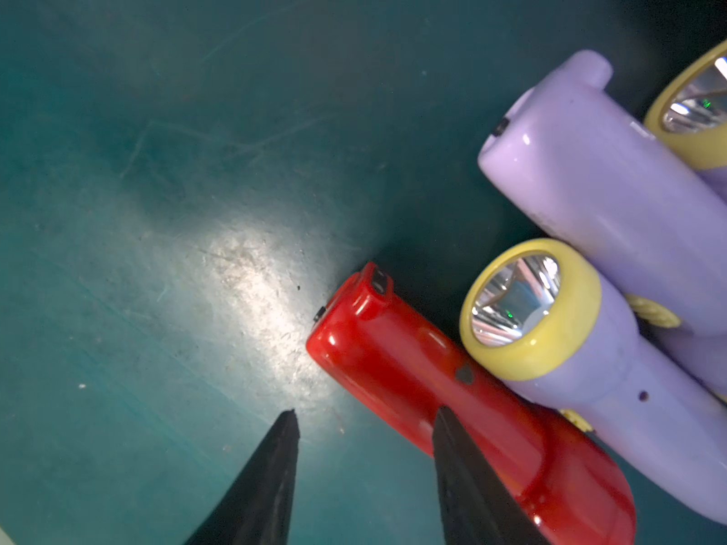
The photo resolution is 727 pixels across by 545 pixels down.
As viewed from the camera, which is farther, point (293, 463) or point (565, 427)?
point (565, 427)

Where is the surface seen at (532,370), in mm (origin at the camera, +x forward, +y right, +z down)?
(91, 49, 26)

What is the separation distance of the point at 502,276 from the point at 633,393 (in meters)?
0.05

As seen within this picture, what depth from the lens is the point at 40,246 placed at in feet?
0.42

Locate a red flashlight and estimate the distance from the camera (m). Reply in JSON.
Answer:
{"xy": [415, 378], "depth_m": 0.099}

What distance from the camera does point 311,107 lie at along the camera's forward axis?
0.376 ft

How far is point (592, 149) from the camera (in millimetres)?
87

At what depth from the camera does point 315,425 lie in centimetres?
14.8

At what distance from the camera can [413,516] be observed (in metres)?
0.16

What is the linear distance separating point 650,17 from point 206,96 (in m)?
0.16

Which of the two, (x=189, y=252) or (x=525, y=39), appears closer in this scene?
(x=525, y=39)

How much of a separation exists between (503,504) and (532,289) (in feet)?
0.19

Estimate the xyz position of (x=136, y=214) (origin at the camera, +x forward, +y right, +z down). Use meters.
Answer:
(0.125, -0.095, -0.023)

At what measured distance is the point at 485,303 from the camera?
0.351ft

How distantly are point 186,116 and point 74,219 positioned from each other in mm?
65

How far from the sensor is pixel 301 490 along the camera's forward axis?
158 mm

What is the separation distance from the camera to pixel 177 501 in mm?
161

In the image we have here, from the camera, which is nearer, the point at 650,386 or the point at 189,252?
the point at 650,386
